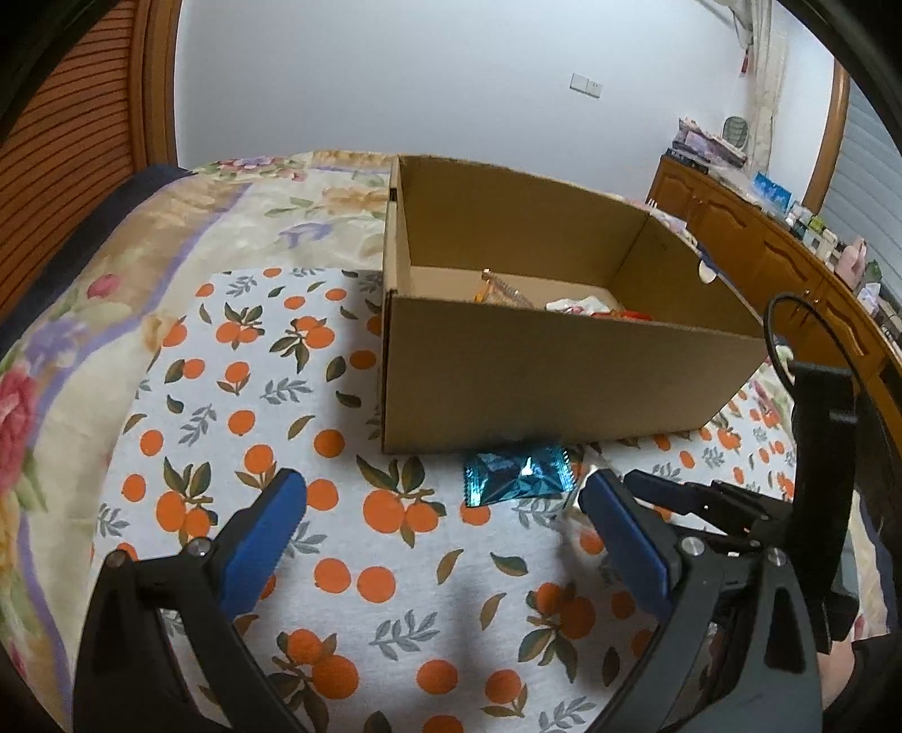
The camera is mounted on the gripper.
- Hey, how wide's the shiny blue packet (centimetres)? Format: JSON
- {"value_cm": 3.5}
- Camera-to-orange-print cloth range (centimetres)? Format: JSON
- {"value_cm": 24.3}
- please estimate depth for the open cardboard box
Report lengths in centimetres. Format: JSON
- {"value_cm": 17.8}
